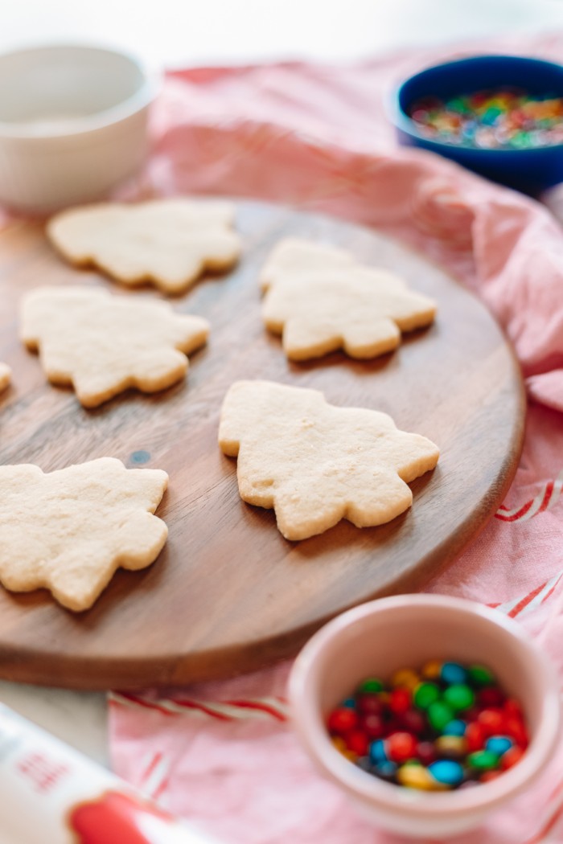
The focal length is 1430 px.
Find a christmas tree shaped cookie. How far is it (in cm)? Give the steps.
Position in the image: (318, 458)
Edges: (220, 426), (409, 489)
Apparent size = sqrt((409 - 220)^2 + (489 - 426)^2) = 199 px
Real size: about 7.6 cm
Depth = focal length * real size / apparent size = 1430 * 7.6 / 199 = 54.6 cm
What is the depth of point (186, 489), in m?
0.549
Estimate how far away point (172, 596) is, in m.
0.507
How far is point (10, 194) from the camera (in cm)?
71.7
